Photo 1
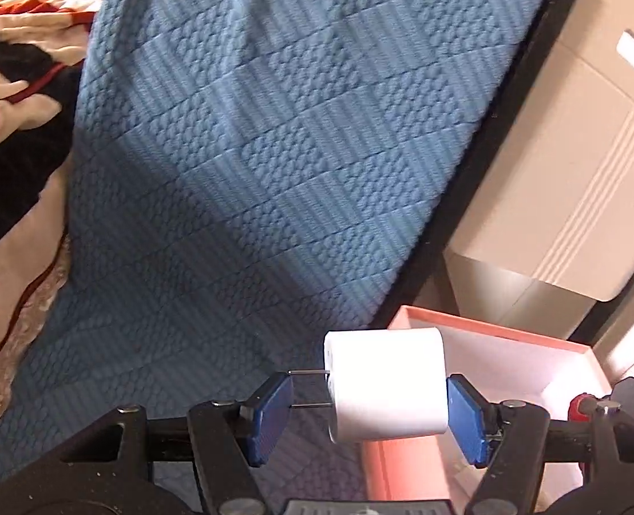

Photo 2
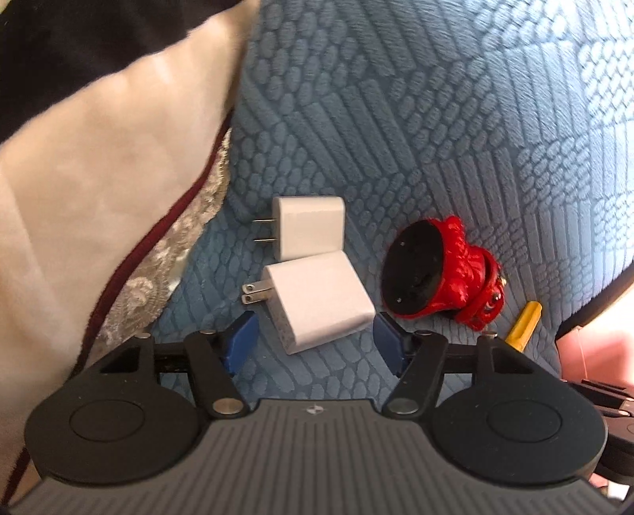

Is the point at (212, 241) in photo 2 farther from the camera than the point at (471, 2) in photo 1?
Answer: No
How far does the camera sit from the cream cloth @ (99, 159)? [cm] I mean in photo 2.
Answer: 6.5 centimetres
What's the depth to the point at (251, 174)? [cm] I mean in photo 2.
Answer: 16.1 centimetres
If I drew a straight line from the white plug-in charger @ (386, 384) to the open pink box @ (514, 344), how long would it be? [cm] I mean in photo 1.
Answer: 39.6 centimetres
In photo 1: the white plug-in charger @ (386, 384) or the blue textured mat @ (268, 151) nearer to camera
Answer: The white plug-in charger
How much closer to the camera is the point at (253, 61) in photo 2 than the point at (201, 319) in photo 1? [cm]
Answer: 34.3 centimetres
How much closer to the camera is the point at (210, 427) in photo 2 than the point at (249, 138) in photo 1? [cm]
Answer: 30.3 centimetres
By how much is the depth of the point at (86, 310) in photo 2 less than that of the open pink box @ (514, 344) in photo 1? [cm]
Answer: 39.1 centimetres
